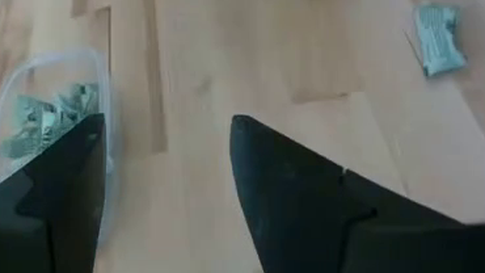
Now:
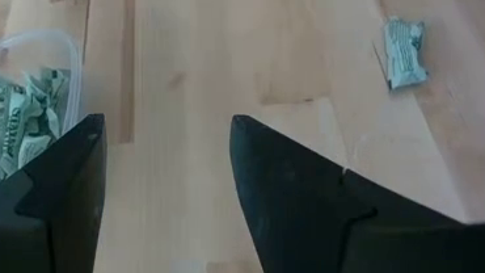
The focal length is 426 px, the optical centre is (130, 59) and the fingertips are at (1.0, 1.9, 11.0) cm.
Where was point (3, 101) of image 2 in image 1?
[35, 121]
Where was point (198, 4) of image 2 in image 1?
[219, 7]
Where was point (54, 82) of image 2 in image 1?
[83, 97]
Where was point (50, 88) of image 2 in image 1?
[79, 104]
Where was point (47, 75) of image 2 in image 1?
[76, 91]
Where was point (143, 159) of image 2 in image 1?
[176, 168]
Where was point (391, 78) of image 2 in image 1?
[427, 64]
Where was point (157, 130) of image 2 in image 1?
[189, 138]
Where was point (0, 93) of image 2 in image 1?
[32, 113]
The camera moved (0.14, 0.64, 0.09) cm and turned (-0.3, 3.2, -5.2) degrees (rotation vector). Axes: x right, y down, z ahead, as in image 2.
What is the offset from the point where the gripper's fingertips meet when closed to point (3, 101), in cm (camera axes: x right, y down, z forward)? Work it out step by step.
In image 1: (35, 121)
Lens distortion: small
With the camera's turn undone = (35, 121) rotated by (0.3, -3.2, 5.2) degrees = (5, 110)
Disparity in y = 110 − 101 = 9 px, too small to triangulate
Depth by eye ≈ 31.4 cm
Right of the camera = (x − centre x) × depth / focal length = (3 − 130) × 31.4 / 426 = -9.4 cm
Down from the camera = (y − centre y) × depth / focal length = (101 − 59) × 31.4 / 426 = 3.1 cm
From the fingertips = (right, down, depth) − fingertips = (-9.4, 3.1, 31.4) − (1.0, 1.9, 11.0) = (-10.4, 1.2, 20.4) cm
Between the fingers? no
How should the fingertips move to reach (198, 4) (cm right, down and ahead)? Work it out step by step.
In image 1: (219, 7)
Lens distortion: small
With the camera's turn undone = (219, 7) rotated by (0.3, -3.2, 5.2) degrees = (199, 12)
Disparity in y = 12 − 4 = 8 px, too small to triangulate
Depth by eye ≈ 34.6 cm
Right of the camera = (x − centre x) × depth / focal length = (198 − 130) × 34.6 / 426 = 5.5 cm
Down from the camera = (y − centre y) × depth / focal length = (4 − 59) × 34.6 / 426 = -4.5 cm
From the fingertips = (right, down, depth) − fingertips = (5.5, -4.5, 34.6) − (1.0, 1.9, 11.0) = (4.5, -6.4, 23.6) cm
Between the fingers? no
